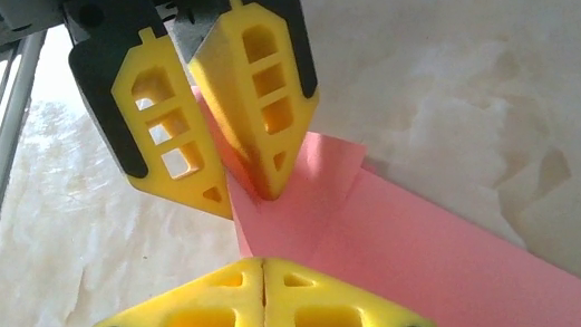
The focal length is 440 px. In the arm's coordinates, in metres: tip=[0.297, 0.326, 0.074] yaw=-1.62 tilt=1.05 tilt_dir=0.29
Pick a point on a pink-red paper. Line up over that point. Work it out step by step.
Pink-red paper: pixel (520, 318)
Where the gripper would land: (355, 307)
Gap right in the picture ≈ 0.046 m
Gap up in the picture ≈ -0.005 m
Picture right, in the arm's axes = (cos(yaw), sin(yaw)) = (cos(-1.62), sin(-1.62)) = (-0.049, -0.999)
Picture up, in the arm's axes = (-sin(yaw), cos(yaw)) = (0.999, -0.049)
Move = gap right × picture right + gap up × picture up = 0.046 × (-0.049, -0.999) + (-0.005) × (0.999, -0.049) = (-0.007, -0.046) m
Goal = tip + move = (0.297, 0.326) + (-0.007, -0.046) = (0.290, 0.280) m
Length of the move = √((-0.007)² + (-0.046)²) = 0.047 m
Lined up before the move (within 0.02 m)? 0.047 ≥ 0.02, so no
